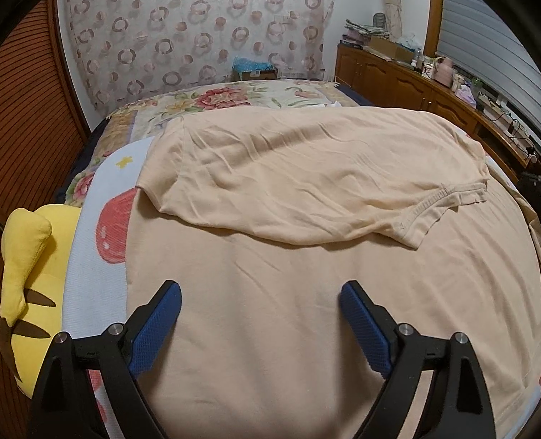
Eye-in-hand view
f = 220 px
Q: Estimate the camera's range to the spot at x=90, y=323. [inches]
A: I'd say 3.5in.
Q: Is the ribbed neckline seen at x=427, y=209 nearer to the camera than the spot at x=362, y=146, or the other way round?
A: The ribbed neckline seen at x=427, y=209 sits closer.
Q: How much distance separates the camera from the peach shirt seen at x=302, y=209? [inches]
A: It's 5.9in away.
